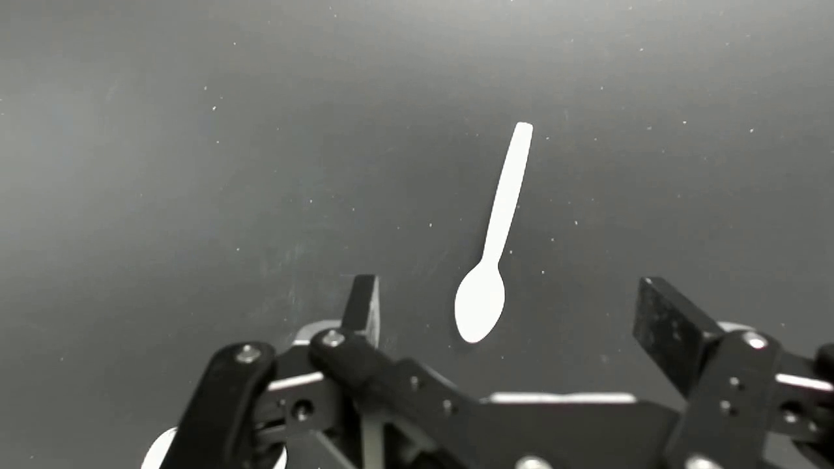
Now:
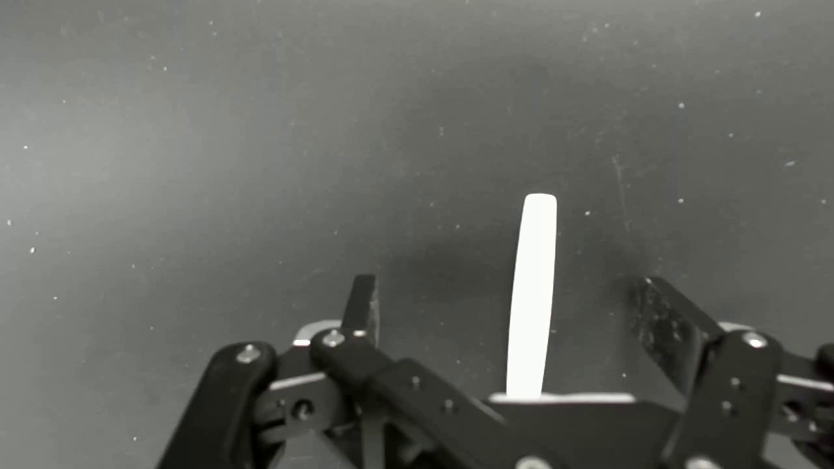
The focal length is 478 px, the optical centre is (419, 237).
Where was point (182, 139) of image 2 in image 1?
[332, 57]
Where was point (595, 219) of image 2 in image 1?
[551, 143]
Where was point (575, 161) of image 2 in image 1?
[545, 109]
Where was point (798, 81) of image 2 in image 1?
[657, 86]
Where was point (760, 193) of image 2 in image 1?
[634, 142]
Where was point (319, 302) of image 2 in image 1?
[386, 170]
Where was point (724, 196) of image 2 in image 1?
[617, 141]
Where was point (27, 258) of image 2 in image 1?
[208, 113]
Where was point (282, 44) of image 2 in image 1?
[404, 16]
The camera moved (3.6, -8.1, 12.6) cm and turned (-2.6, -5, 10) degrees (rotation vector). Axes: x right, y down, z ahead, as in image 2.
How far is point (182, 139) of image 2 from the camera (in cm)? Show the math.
In image 1: (332, 57)
Lens distortion: small
Corrected for the turn = (332, 57) rotated by (2.6, 5, -10) degrees = (341, 49)
Shift in x = 341 - 182 = 159 px
Pixels from centre = 341 - 419 = -78 px
Depth = (focal length * move right - pixels from centre * move ahead) / shift = (478 * 3.6 - (-78) * 12.6) / 159 = (1720.8 - (-982.8)) / 159 = 2703.6 / 159 = 17.0 cm
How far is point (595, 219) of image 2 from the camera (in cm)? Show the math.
In image 1: (551, 143)
Lens distortion: small
Corrected for the turn = (551, 143) rotated by (2.6, 5, -10) degrees = (577, 91)
Shift in y = 91 - 219 = -128 px
Pixels from centre = 91 - 237 = -146 px
Depth = (focal length * move down - pixels from centre * move ahead) / shift = (478 * (-8.1) - (-146) * 12.6) / (-128) = (-3871.8 - (-1839.6)) / (-128) = -2032.2 / (-128) = 15.9 cm
